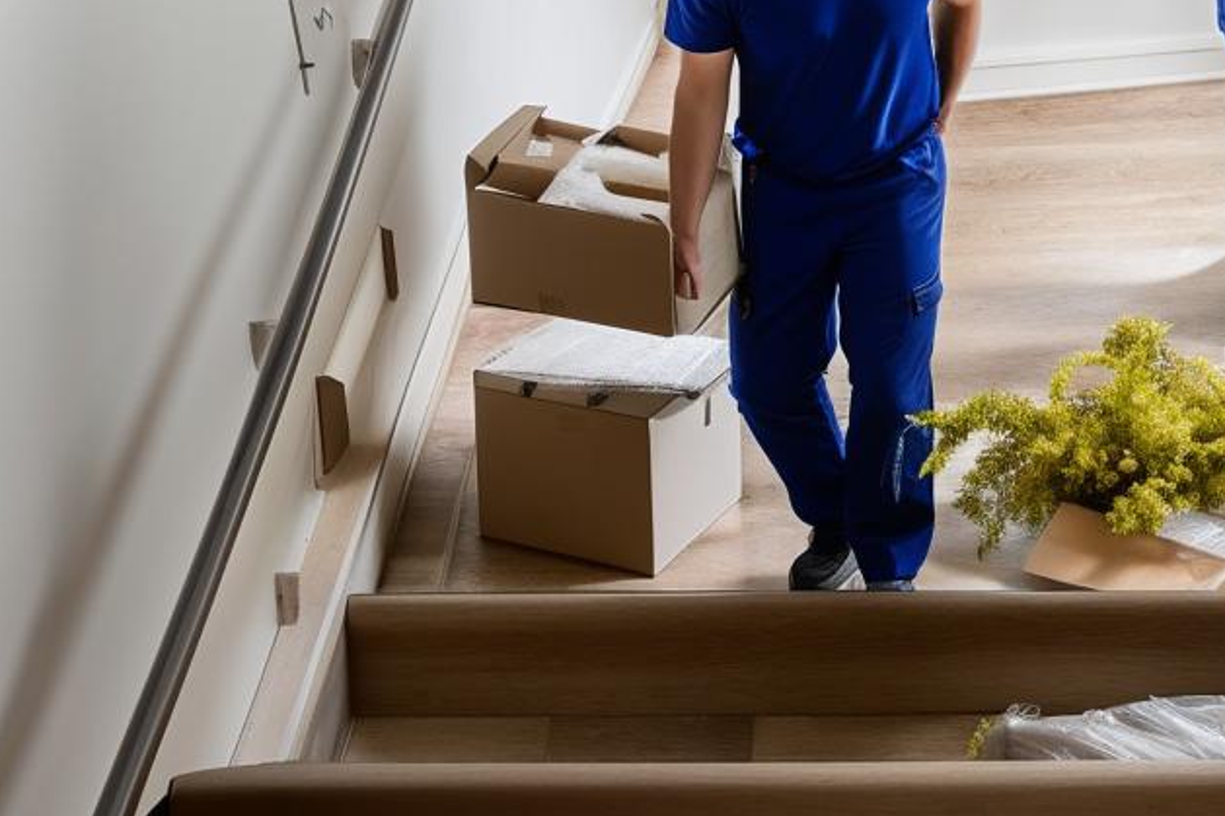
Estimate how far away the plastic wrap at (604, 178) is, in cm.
371.3
